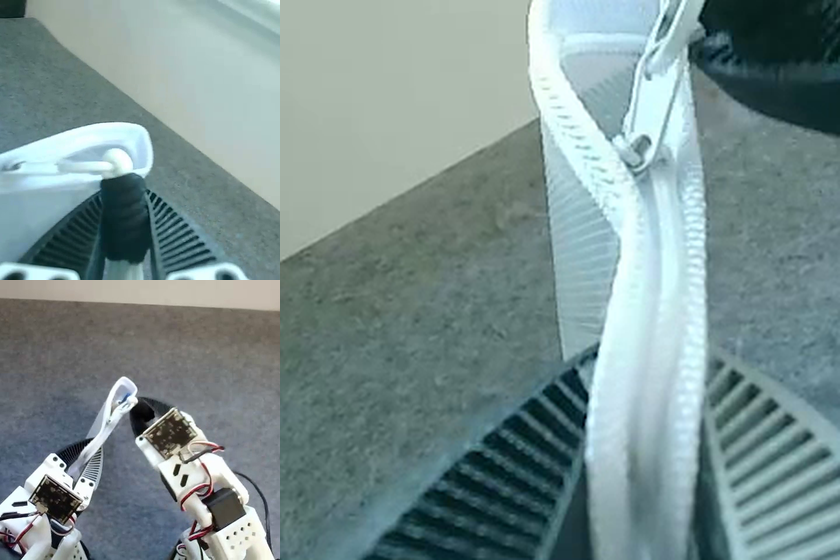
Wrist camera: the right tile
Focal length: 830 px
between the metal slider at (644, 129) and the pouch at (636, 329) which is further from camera The metal slider is more distant.
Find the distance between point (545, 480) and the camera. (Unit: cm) The camera is 10.1 centimetres from point (545, 480).
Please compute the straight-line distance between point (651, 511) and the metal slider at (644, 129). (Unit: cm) That's roughly 6.3 centimetres.
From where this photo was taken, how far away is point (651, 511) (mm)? I'd say 106 millimetres.
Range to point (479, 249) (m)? The camera is 0.553 metres from point (479, 249).
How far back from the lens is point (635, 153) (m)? 0.136 metres from the camera.
